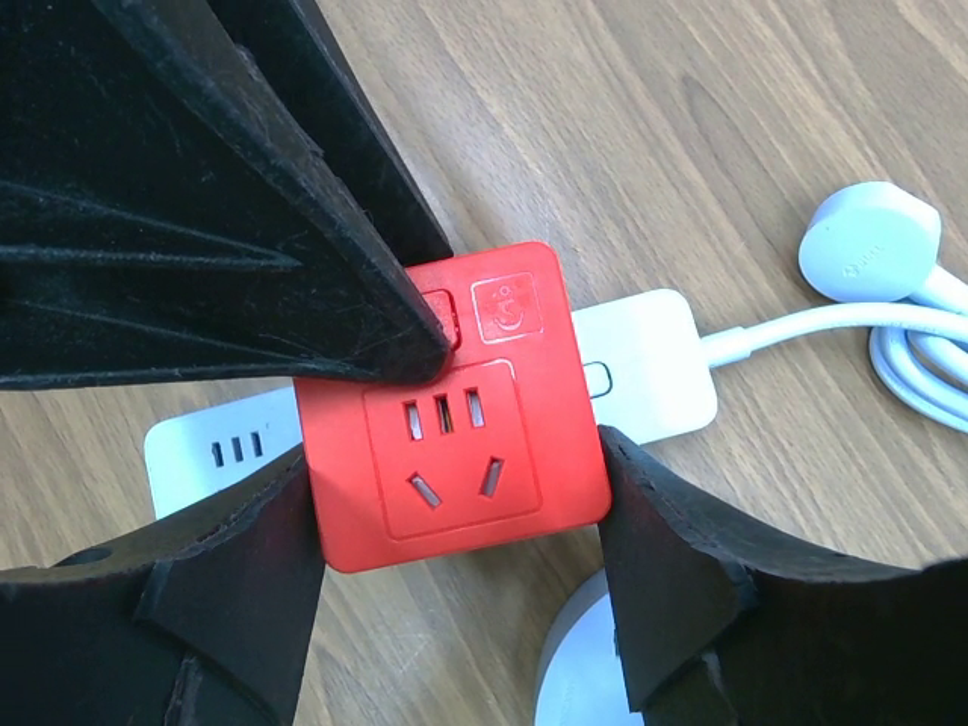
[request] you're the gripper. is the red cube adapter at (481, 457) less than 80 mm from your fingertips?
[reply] Yes.
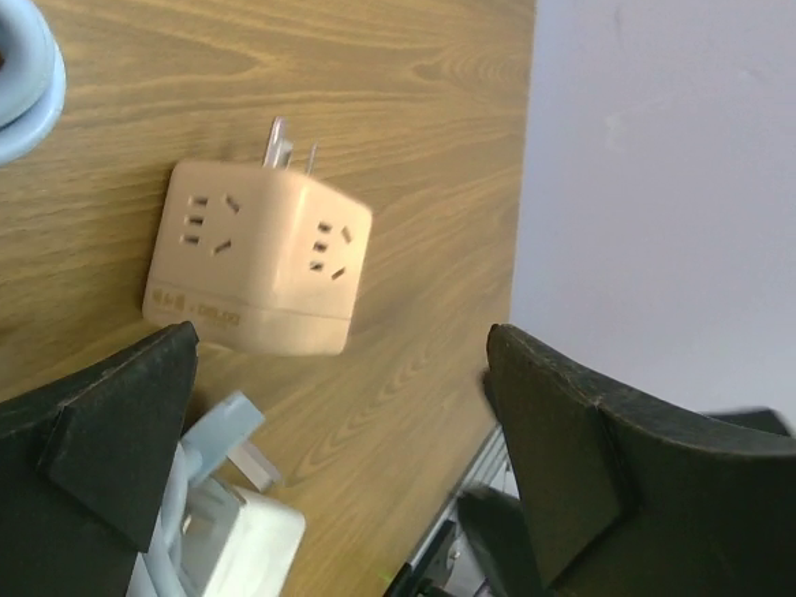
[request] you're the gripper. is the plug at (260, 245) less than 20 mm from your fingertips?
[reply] No.
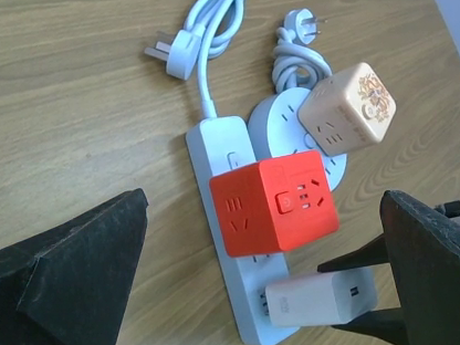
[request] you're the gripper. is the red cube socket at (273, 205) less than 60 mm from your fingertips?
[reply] No.
